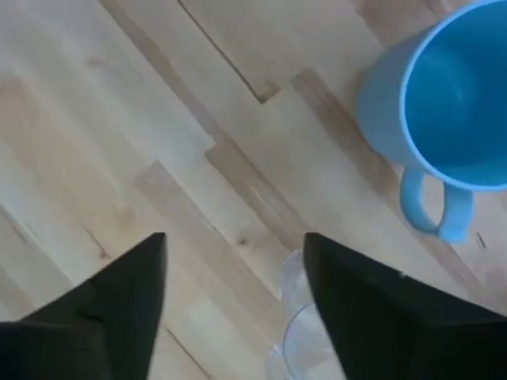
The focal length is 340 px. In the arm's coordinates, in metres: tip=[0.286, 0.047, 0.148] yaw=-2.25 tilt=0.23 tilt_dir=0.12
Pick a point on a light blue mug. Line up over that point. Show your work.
Light blue mug: at (453, 100)
Where the gripper would land: (260, 172)
Gap right in the picture ≈ 0.129 m
Gap up in the picture ≈ 0.053 m
Picture right, in the arm's axes = (cos(yaw), sin(yaw)) = (cos(-2.25), sin(-2.25)) = (-0.628, -0.778)
Picture up, in the arm's axes = (-sin(yaw), cos(yaw)) = (0.778, -0.628)
Move = gap right · picture right + gap up · picture up = 0.129 · (-0.628, -0.778) + 0.053 · (0.778, -0.628) = (-0.040, -0.134) m
New position = tip + move = (0.286, 0.047) + (-0.040, -0.134) = (0.246, -0.087) m
Distance to move = √((-0.040)² + (-0.134)²) = 0.140 m
Already lined up (within 0.02 m)? 0.140 ≥ 0.02, so no
